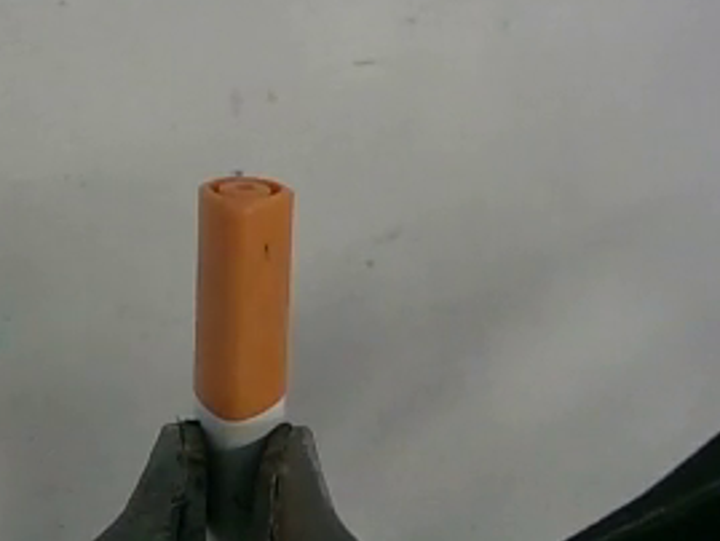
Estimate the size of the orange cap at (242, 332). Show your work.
Physical size ≈ 3.0 cm
Endpoints: (240, 419), (246, 178)
Apparent size = sqrt((246 - 240)^2 + (419 - 178)^2) = 241 px
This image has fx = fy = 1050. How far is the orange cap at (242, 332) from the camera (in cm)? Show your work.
Distance = focal length * physical size / apparent size = 1050 * 3.0 / 241 = 13.1 cm
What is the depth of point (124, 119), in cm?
27.1
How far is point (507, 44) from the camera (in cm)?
41.3
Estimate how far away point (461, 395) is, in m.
0.387
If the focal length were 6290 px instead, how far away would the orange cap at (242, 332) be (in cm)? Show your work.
Distance = focal length * physical size / apparent size = 6290 * 3.0 / 241 = 78.3 cm
